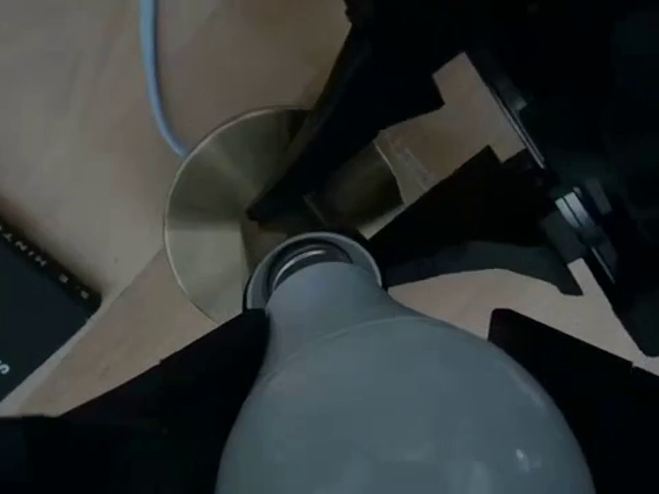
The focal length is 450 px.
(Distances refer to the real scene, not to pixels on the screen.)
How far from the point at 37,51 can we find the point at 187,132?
54 millimetres

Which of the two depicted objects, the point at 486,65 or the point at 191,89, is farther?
the point at 191,89

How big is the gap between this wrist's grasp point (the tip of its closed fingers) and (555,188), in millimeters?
69

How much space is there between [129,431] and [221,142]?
13.3 centimetres

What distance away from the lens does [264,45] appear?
16.7 cm

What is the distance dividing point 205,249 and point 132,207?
0.03m

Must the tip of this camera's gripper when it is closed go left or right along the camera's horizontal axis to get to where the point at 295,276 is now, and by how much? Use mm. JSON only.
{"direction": "left", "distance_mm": 19}

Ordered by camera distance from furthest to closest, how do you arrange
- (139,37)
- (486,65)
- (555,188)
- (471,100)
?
(471,100) → (139,37) → (555,188) → (486,65)

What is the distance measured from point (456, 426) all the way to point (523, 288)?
19.5 cm

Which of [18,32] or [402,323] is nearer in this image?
[402,323]

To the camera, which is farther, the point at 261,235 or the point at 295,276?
the point at 261,235

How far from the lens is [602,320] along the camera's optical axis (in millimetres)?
245

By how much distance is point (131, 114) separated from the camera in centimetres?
16.4

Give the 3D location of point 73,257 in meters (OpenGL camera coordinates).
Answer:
(-0.101, -0.004, -0.176)

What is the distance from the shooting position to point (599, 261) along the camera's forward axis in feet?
0.47

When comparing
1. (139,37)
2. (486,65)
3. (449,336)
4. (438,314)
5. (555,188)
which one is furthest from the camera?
(438,314)

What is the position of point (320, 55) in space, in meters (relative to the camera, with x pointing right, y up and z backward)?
(-0.003, 0.074, -0.172)

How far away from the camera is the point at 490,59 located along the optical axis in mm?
104

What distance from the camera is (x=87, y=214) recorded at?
0.17m

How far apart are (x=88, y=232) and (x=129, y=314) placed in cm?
3.8

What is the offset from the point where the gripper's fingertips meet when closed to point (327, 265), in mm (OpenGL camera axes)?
(-12, 15, -1)

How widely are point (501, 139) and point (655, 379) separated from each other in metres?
0.15

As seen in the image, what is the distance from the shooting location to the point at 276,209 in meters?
0.14

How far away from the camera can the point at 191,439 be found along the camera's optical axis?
0.07 meters

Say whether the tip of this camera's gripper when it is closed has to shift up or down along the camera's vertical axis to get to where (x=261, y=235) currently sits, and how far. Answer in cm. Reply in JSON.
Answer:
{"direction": "up", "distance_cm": 2.3}

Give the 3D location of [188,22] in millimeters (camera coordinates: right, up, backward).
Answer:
(-50, 80, -159)

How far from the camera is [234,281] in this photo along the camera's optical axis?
0.630 feet
